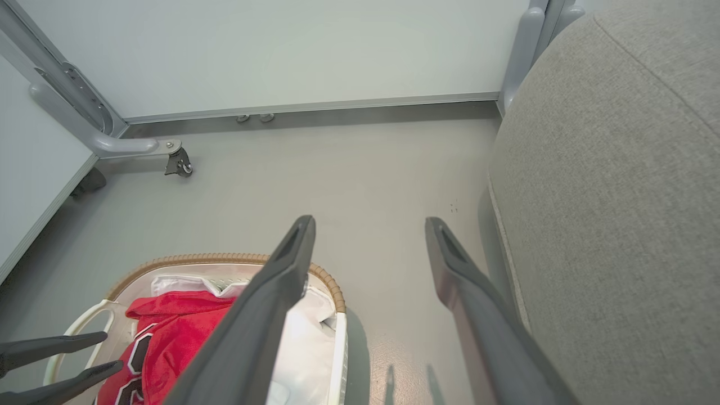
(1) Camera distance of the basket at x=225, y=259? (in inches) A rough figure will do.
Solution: Estimated at 13 inches.
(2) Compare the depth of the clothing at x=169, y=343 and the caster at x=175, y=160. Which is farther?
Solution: The caster is the farther one.
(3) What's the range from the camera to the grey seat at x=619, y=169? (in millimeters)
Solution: The grey seat at x=619, y=169 sits about 175 millimeters away.
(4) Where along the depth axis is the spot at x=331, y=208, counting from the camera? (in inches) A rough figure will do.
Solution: I'd say 21 inches.
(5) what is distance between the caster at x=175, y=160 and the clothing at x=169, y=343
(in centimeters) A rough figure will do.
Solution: Roughly 44 centimeters in a straight line.
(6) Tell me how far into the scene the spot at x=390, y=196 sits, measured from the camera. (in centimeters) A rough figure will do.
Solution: It's about 54 centimeters away.
